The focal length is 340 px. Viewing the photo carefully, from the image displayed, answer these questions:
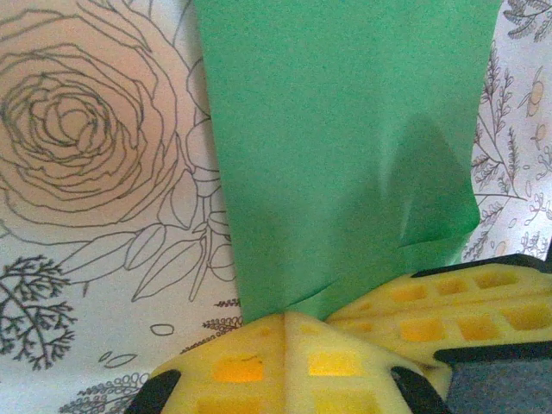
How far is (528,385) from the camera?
0.211ft

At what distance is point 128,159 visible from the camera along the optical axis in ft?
0.20

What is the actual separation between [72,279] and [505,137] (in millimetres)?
151

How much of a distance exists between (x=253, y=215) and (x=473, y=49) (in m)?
0.09

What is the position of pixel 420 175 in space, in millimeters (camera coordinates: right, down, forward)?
(46, -10, 109)

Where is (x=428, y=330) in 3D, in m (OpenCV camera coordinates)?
(0.039, 0.032, 0.086)

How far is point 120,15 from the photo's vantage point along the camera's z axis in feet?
0.18

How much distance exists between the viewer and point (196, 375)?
0.06 meters

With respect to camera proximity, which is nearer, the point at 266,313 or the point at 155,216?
the point at 155,216

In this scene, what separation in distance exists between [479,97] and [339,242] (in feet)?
0.24

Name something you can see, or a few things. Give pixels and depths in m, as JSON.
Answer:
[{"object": "paper", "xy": [346, 155], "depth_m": 0.090}]

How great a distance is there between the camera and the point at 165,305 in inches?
2.92

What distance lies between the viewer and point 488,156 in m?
0.13

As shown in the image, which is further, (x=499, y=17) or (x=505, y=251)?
(x=505, y=251)

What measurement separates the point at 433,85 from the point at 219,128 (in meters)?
0.07

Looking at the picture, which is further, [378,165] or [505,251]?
[505,251]

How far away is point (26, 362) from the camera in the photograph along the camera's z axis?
62 mm

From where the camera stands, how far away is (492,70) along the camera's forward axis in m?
0.12
